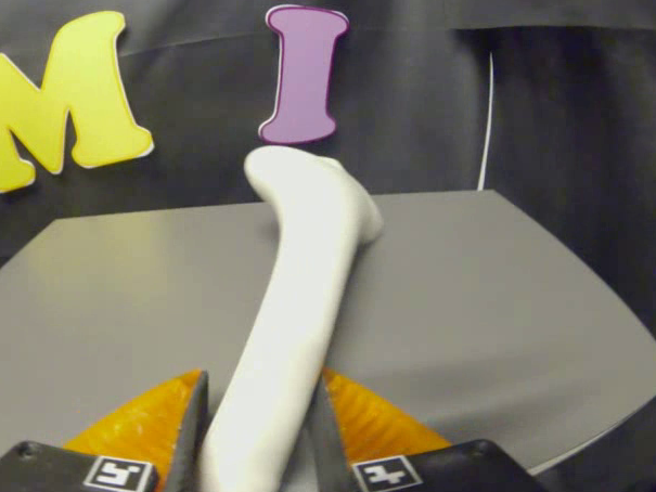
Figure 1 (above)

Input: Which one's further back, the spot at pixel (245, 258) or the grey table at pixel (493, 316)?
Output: I'd go with the spot at pixel (245, 258).
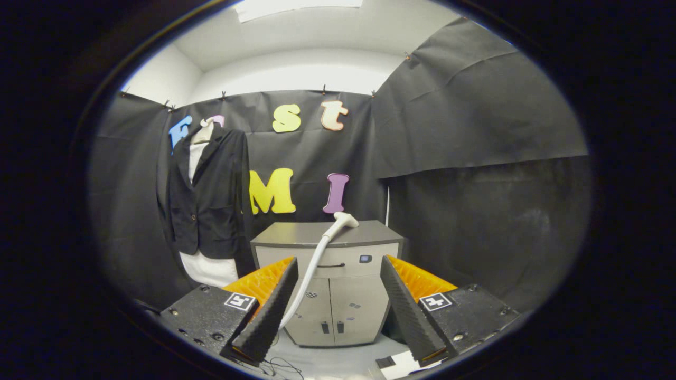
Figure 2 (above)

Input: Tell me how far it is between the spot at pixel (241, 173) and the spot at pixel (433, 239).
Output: Straight line: 85.1cm.
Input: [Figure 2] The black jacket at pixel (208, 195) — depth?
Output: I'd estimate 51.2cm.
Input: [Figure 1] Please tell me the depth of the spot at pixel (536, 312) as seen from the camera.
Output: I'd estimate 17.3cm.
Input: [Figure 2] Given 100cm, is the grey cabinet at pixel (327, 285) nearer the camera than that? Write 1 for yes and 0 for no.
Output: 1
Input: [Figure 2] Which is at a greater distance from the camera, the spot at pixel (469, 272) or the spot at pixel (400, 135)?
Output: The spot at pixel (400, 135), I'd say.
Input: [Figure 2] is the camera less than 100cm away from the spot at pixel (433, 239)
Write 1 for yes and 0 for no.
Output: 1
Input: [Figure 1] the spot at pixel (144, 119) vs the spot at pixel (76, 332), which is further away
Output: The spot at pixel (144, 119).
